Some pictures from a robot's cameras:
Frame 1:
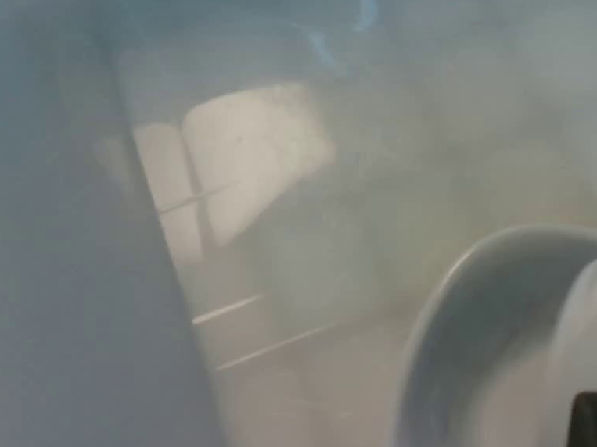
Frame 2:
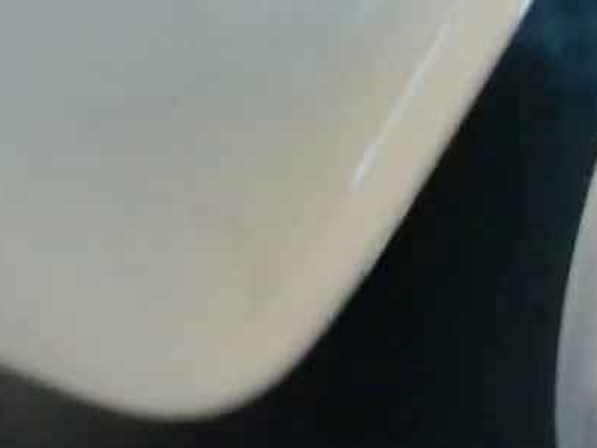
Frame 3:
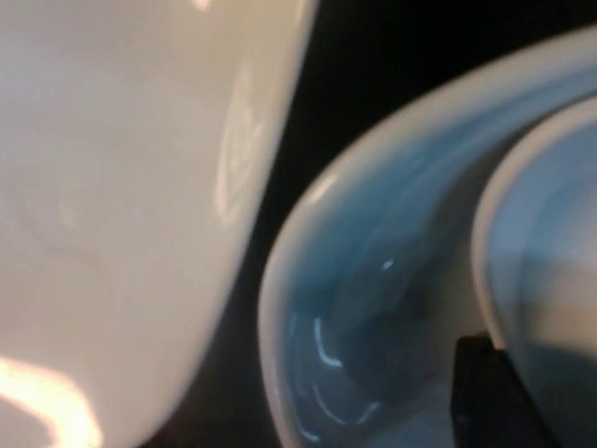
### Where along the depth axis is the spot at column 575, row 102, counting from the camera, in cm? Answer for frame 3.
8.7 cm

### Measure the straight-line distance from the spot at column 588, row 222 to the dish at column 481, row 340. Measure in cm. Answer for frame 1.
6.3 cm

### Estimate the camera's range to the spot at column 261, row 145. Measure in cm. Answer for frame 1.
27.9 cm

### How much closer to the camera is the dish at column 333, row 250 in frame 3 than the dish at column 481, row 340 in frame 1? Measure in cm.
13.4 cm

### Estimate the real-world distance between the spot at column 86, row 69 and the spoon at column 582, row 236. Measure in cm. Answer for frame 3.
8.6 cm

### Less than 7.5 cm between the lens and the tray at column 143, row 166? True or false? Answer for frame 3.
false

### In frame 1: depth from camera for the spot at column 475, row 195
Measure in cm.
25.9 cm

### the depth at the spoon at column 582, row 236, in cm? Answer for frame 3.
9.5 cm

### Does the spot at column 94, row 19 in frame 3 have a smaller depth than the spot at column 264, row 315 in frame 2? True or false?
true

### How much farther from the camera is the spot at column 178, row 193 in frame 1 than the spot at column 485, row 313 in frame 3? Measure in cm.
17.6 cm

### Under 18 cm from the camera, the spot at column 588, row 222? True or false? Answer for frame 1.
false

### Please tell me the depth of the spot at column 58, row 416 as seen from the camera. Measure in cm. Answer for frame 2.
28.4 cm

